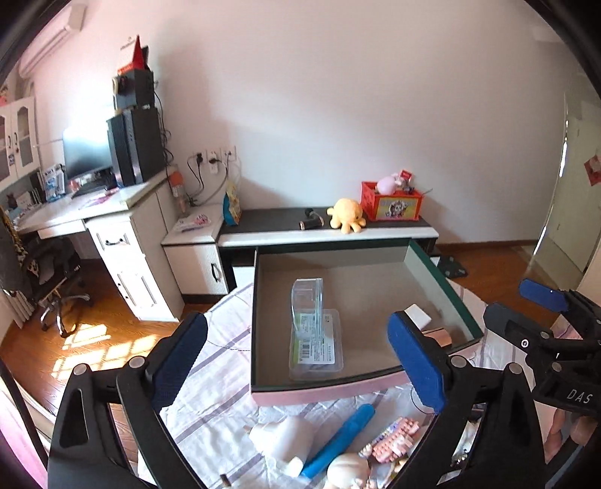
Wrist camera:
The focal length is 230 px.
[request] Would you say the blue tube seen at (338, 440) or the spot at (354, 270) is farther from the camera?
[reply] spot at (354, 270)
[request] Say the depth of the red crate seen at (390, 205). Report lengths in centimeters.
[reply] 115.9
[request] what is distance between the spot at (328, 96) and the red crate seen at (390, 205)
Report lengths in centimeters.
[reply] 67.4
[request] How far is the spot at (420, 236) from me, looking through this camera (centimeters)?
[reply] 108.3
